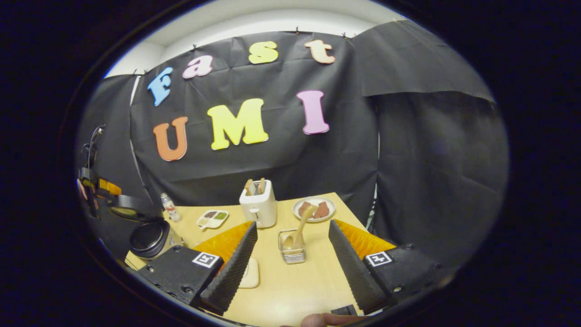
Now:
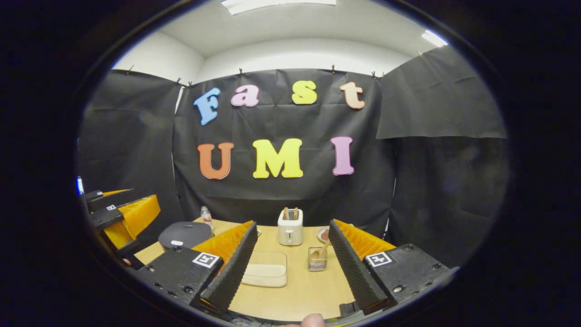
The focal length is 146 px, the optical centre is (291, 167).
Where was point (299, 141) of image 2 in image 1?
[260, 101]
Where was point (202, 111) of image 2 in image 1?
[155, 93]
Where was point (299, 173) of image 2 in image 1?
[264, 137]
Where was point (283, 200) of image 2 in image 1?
[249, 171]
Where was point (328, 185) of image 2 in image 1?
[300, 147]
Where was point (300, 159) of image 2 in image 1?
[263, 120]
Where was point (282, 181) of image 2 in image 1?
[245, 149]
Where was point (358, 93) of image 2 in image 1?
[327, 49]
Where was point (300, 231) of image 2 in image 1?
[270, 208]
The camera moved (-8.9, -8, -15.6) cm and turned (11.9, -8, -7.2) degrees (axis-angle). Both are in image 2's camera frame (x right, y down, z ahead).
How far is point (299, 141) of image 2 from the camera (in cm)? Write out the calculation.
Match in image 1: (260, 101)
Lens distortion: too large to triangulate
Depth by eye ~ 105.5 cm
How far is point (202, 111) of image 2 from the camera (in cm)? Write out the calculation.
Match in image 1: (155, 93)
Lens distortion: too large to triangulate
Depth by eye ~ 97.0 cm
